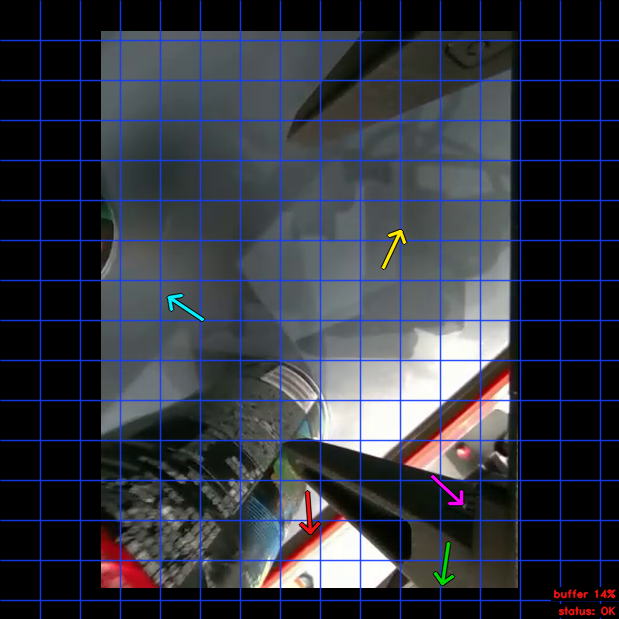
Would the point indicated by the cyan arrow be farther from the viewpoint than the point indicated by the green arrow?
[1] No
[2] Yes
2
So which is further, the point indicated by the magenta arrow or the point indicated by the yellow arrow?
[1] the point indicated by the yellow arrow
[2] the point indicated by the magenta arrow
1
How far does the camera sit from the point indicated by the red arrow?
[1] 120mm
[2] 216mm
2
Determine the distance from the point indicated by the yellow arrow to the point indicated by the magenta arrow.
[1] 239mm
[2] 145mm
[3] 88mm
2
